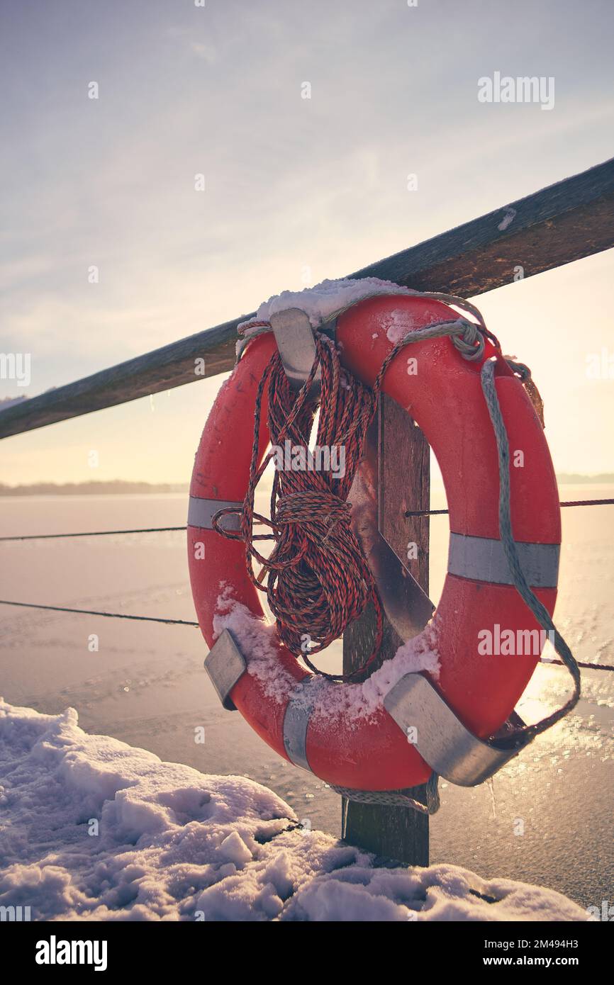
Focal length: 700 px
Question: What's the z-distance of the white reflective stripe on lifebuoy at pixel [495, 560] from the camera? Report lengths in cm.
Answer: 93.7cm

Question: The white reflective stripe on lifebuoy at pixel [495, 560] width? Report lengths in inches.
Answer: 2.3in

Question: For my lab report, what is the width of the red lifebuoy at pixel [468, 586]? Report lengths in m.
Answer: 0.711m

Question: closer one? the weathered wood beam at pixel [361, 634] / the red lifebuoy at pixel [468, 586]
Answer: the red lifebuoy

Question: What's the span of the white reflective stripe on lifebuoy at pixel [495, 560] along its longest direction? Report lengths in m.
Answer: 0.148m

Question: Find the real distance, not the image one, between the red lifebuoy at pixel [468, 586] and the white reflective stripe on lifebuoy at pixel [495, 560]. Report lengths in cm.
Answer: 5.4cm

